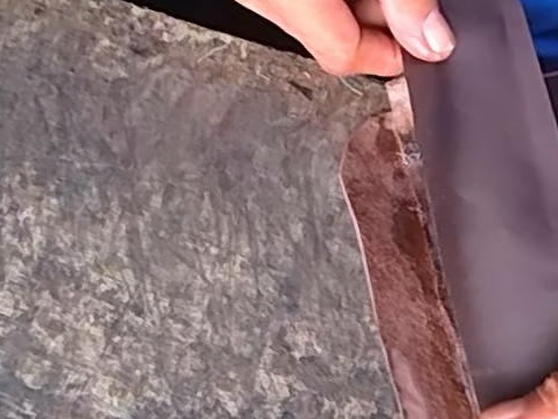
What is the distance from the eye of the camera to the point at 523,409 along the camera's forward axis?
0.741ft

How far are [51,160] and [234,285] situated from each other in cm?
9.2

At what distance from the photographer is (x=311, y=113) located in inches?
11.12

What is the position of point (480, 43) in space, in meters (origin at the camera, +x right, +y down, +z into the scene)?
(0.078, -0.064, 0.264)

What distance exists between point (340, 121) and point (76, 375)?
0.15m

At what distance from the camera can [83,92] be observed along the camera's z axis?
28.2 cm

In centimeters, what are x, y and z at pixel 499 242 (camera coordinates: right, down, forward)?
(8.1, 1.2, 24.6)

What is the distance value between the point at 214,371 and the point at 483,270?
0.11 metres

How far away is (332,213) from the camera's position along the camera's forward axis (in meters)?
0.27

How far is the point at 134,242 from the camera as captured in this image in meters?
0.26

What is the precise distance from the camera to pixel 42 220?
0.869 feet

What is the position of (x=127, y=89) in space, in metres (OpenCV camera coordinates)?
(-0.064, -0.051, 0.283)

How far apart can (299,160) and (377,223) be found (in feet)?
0.14

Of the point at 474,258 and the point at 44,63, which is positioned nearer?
the point at 474,258

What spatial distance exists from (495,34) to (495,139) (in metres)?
0.04

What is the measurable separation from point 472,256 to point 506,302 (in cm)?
2.1

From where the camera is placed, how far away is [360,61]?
0.26 meters

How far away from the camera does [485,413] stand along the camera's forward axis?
233 millimetres

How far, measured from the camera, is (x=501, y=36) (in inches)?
10.37

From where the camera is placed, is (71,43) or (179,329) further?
(71,43)
